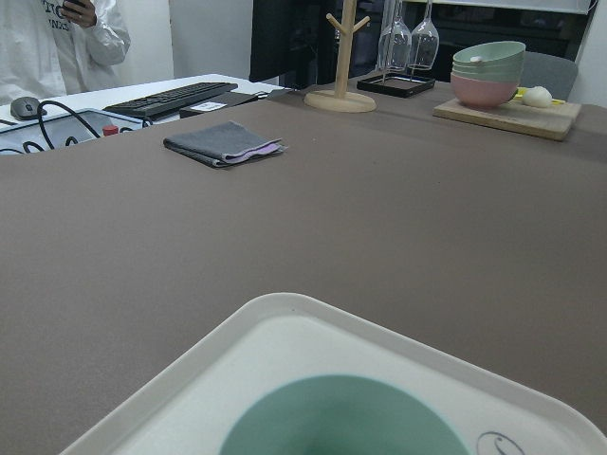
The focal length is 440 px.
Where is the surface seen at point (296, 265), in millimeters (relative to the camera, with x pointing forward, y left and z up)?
(362, 6, -29)

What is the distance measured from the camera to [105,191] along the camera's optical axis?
1.529 feet

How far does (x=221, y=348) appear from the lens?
267 mm

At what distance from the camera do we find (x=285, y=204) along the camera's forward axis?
46.5 centimetres

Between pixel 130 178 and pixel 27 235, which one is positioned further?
pixel 130 178

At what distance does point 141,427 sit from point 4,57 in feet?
5.466

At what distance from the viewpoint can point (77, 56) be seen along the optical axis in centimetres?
159.3

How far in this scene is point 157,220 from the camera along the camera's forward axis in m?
0.415

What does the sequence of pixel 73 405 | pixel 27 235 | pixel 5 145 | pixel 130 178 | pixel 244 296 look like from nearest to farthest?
pixel 73 405, pixel 244 296, pixel 27 235, pixel 130 178, pixel 5 145

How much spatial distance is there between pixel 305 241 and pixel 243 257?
62 mm

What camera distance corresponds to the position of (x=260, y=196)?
0.478 m

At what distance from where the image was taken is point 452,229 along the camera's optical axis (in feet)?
1.436

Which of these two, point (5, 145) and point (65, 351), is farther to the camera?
point (5, 145)

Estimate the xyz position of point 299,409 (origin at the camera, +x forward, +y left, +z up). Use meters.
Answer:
(0.233, 0.003, -0.095)

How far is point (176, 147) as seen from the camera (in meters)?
0.588

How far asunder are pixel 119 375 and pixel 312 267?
0.166 metres

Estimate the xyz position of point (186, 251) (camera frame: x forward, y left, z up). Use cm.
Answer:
(37.1, 9.9, -1.8)

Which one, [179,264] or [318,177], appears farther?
[318,177]

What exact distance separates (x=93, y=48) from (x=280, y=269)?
163.1cm

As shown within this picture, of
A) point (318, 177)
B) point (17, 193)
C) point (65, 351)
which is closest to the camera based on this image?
point (65, 351)

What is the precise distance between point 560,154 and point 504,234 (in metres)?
0.360

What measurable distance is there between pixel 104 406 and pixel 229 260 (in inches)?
6.11

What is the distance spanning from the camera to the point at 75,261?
0.347 metres
